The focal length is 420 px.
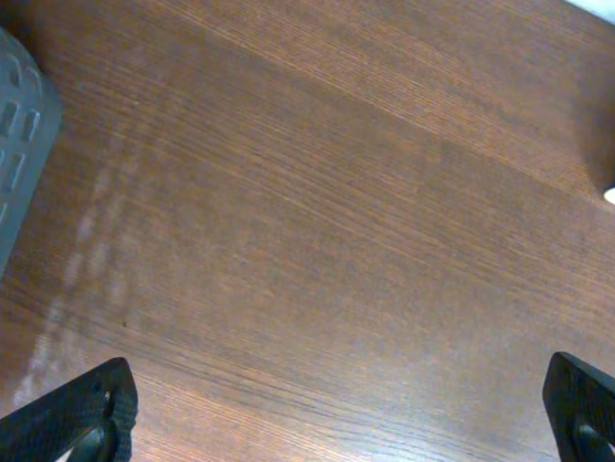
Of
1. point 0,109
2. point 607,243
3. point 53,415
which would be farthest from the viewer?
point 607,243

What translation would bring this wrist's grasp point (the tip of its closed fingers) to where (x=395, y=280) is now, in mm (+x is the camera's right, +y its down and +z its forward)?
(68, 8, 256)

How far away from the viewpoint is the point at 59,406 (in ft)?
0.252

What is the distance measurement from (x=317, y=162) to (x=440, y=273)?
14.2 cm

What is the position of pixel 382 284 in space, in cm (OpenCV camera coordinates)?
(6.4, 4.5, 35.1)

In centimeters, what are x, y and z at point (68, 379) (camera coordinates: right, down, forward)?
(-19.6, 12.2, 35.8)

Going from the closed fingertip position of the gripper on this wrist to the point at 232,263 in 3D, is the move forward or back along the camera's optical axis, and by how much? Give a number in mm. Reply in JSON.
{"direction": "forward", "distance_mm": 258}

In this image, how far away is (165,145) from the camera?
35.0cm

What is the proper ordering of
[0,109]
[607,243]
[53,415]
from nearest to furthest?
1. [53,415]
2. [0,109]
3. [607,243]

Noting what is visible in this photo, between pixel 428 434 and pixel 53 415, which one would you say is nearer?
pixel 53 415

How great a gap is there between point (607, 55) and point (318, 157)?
269mm

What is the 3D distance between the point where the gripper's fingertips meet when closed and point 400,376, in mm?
284

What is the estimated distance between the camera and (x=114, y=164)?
351mm

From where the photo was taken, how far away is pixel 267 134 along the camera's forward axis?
0.348m

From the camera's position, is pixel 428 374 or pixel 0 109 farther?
pixel 428 374

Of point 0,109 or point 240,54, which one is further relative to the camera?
point 240,54

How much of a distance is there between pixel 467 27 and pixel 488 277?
215mm

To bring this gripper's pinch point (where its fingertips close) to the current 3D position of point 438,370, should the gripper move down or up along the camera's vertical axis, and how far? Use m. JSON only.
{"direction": "down", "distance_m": 0.087}

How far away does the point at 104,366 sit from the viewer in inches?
3.58

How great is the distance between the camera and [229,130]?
0.349m

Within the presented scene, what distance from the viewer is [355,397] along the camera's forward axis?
0.355 metres

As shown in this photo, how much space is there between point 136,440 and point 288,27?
1.202 ft

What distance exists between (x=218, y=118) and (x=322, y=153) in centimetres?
8.9

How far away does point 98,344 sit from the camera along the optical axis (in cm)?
35.7

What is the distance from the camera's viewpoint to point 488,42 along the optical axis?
341 millimetres

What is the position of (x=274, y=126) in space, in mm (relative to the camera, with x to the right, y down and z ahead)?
(-26, -86, 348)

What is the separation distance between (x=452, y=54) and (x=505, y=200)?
133mm
